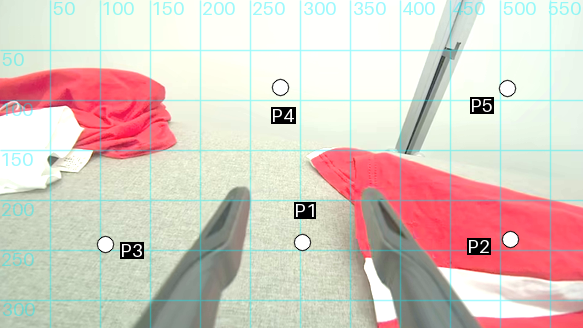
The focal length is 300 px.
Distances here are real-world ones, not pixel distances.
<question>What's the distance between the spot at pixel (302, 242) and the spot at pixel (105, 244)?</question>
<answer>approximately 0.142m</answer>
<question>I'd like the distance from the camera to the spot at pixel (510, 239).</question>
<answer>approximately 0.198m</answer>
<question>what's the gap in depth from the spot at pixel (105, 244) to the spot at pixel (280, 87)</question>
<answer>approximately 0.468m</answer>
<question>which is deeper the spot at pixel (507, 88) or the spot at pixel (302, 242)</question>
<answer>the spot at pixel (507, 88)</answer>
